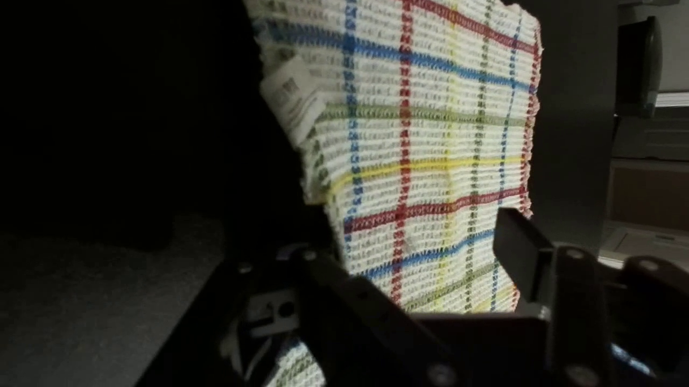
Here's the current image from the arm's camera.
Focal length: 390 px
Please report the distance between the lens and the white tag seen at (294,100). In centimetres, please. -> approx. 15.0 centimetres
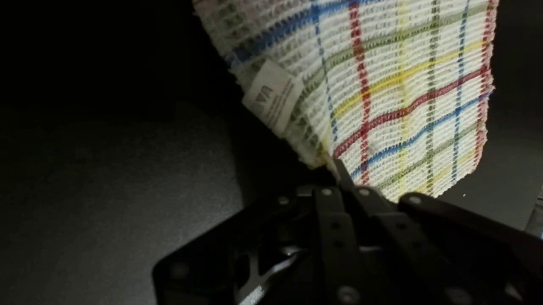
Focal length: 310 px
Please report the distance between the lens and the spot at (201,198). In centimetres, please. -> approx. 16.4 centimetres
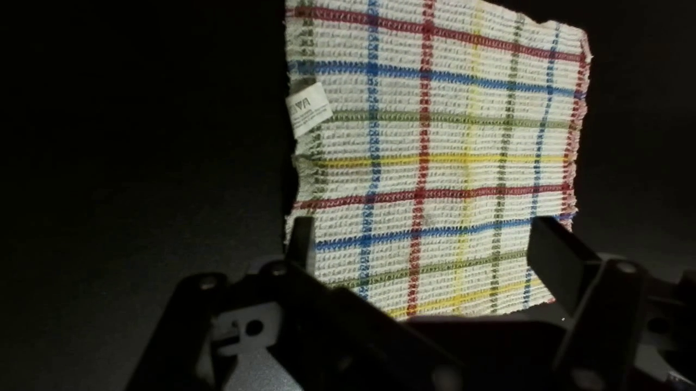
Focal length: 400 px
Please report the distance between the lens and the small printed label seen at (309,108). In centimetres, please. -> approx. 23.1 centimetres
